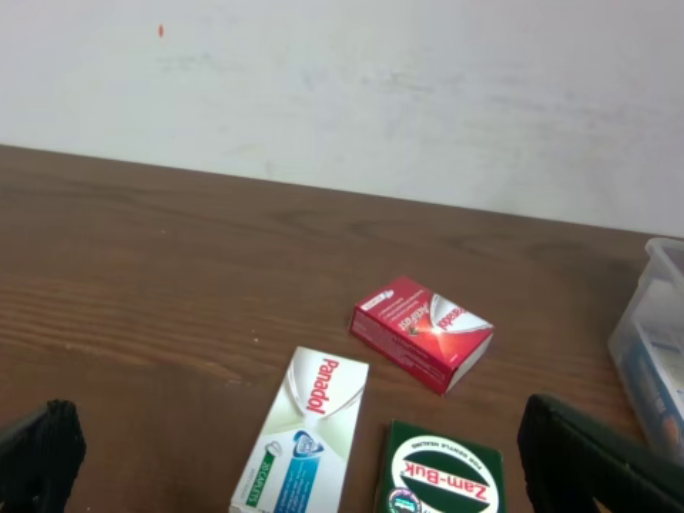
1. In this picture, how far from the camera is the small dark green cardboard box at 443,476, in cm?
Around 24.6 centimeters
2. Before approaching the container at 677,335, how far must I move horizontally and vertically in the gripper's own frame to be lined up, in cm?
Right by 25.6 centimeters; down by 10.7 centimeters
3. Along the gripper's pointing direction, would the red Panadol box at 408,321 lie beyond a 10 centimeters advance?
Yes
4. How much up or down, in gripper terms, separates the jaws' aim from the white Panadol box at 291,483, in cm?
Down by 13.1 centimeters
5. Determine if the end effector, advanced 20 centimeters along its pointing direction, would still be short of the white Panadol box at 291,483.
No
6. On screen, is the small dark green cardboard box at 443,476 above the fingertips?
No
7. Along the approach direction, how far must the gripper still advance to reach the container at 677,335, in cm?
Around 17.9 centimeters
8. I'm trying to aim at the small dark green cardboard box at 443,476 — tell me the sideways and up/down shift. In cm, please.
Right by 8.3 centimeters; down by 14.1 centimeters
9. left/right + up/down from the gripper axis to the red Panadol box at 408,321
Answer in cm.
Right by 8.9 centimeters; down by 12.3 centimeters
